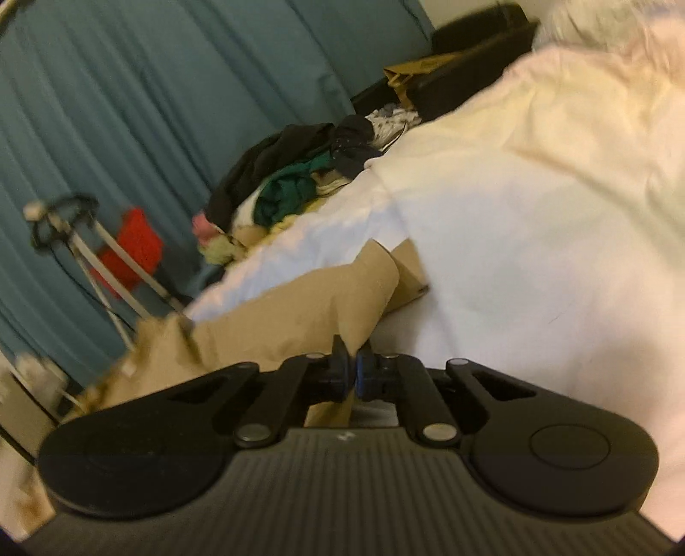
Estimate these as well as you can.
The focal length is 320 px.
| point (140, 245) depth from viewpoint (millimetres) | 920 |
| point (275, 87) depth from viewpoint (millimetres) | 1118 |
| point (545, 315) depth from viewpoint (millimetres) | 118 |
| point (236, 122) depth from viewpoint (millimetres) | 1134 |
